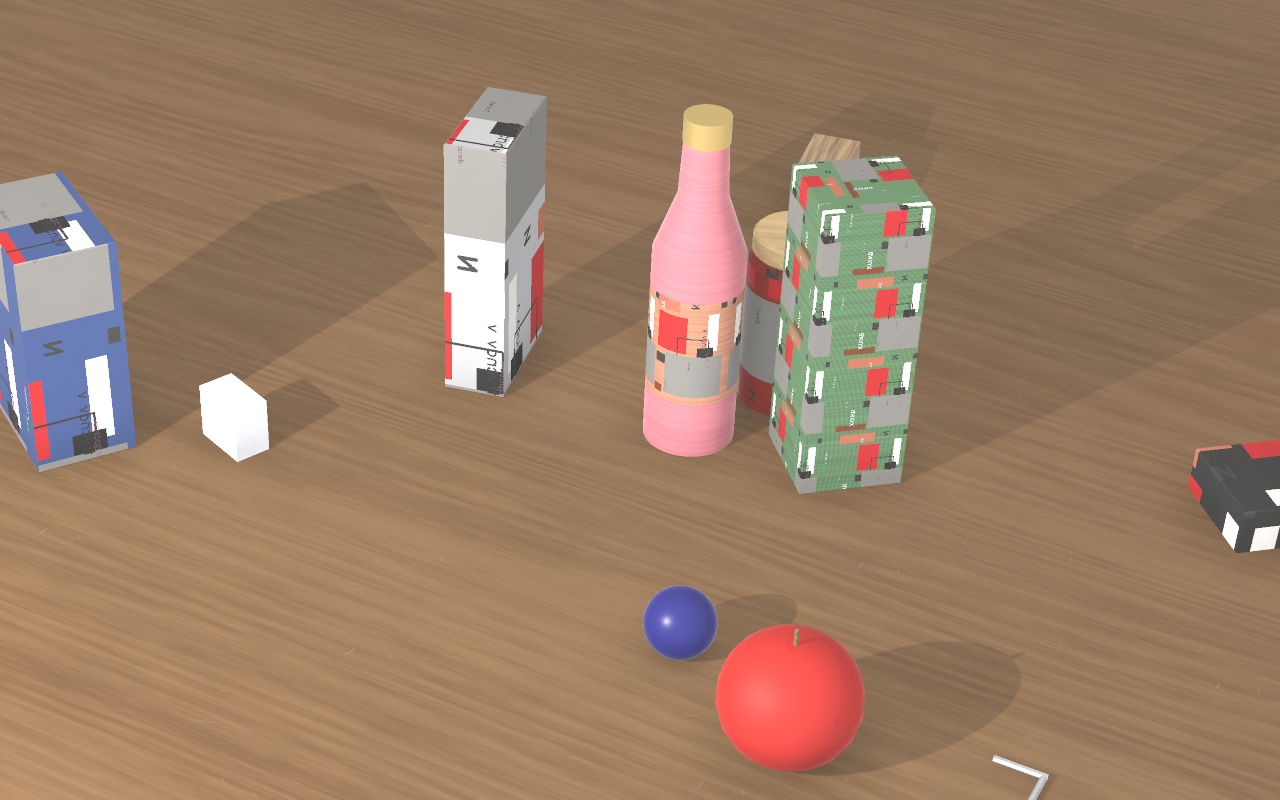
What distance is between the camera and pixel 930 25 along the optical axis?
6.795 ft

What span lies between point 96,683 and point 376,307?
1.404 feet

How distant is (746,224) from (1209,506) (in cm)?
45.3

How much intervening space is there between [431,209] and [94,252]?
40.6 cm

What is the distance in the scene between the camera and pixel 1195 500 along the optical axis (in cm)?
147.4

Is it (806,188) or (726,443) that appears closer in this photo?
(806,188)

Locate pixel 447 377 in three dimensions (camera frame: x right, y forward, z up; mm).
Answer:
(-129, 1542, 15)

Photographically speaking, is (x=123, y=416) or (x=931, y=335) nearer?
(x=123, y=416)

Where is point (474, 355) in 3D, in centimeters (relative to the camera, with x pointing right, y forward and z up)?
(-11.0, 152.6, 3.0)

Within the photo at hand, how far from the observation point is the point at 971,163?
1.850 metres

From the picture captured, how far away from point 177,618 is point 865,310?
44.8 centimetres

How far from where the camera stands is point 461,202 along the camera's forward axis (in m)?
1.465

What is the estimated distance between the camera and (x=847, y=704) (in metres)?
1.213

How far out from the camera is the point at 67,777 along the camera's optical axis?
48.00 inches

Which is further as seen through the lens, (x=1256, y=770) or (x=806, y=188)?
(x=806, y=188)

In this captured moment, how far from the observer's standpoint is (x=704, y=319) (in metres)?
1.433

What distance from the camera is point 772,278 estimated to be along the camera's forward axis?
57.78 inches
